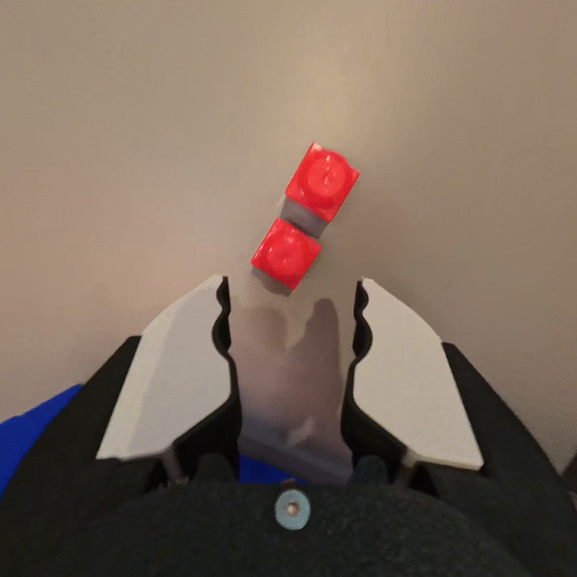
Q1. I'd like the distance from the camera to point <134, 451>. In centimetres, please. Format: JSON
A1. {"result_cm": 6.0}

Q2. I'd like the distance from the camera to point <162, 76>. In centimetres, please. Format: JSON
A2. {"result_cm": 19.6}

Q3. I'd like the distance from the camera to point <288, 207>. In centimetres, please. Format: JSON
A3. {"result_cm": 20.9}

